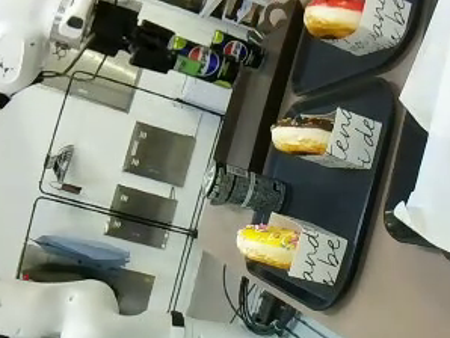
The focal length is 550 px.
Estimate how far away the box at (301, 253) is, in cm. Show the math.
True span ≈ 5.7 cm
Edges: (294, 277), (311, 225)
Span in pixels = √((311 − 294)² + (277 − 225)²) = 55 px
Depth = focal length × true span / span in pixels = 550 × 5.7 / 55 = 57.0 cm
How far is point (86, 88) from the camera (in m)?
3.718
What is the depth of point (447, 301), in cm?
41.4
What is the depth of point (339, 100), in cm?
64.9
